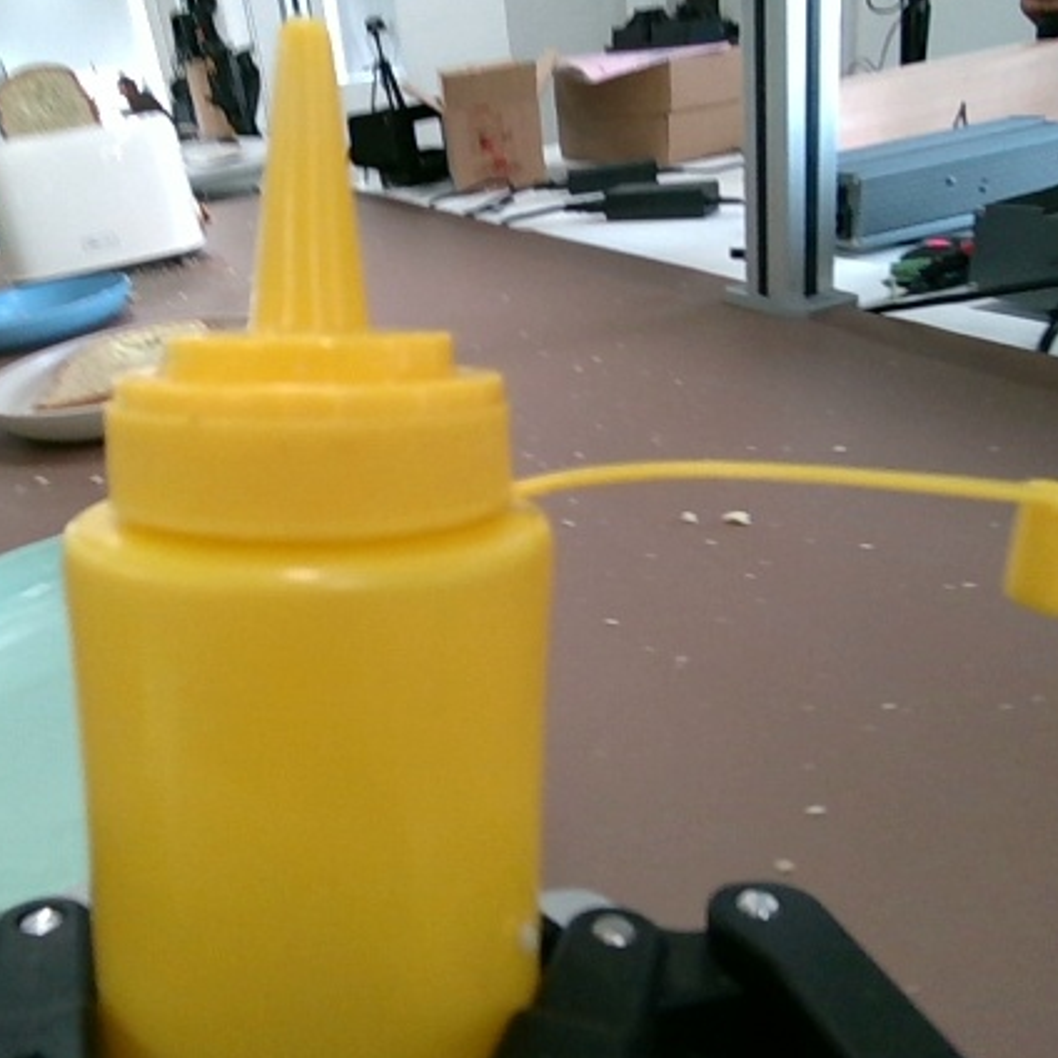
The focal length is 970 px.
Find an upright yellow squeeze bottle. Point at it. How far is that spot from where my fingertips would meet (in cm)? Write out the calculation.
Where the fingertips would meet: at (349, 840), depth ≈ 16.4 cm
Upright yellow squeeze bottle: at (305, 709), depth ≈ 7.8 cm
Ahead = object depth - fingertip depth = 7.8 - 16.4 = -8.6 cm
Right of the fingertips ≈ 0.2 cm
Down from the fingertips ≈ -4.2 cm
Distance = √(ahead² + right² + down²) = √((-8.6)² + 0.2² + (-4.2)²) = 9.6 cm
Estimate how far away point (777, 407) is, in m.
0.46
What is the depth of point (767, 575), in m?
0.33
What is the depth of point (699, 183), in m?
0.95
